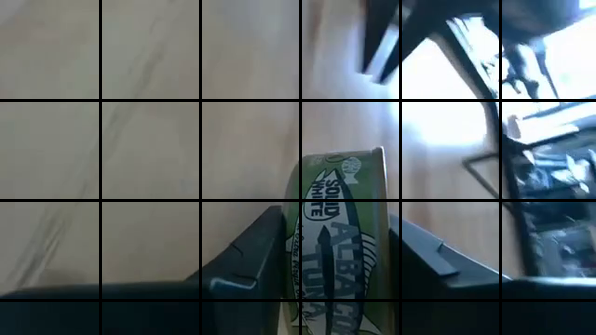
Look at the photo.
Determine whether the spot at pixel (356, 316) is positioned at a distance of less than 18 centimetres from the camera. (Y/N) Y
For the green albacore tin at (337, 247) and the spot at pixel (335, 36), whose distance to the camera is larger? the spot at pixel (335, 36)
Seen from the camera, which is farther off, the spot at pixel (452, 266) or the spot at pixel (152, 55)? the spot at pixel (152, 55)
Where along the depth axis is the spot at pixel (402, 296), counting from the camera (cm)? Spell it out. eight centimetres
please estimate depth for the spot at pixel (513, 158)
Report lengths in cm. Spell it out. fifty-nine centimetres
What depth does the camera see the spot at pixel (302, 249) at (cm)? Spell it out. eight centimetres
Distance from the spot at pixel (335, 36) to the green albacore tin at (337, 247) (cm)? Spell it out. twenty-three centimetres
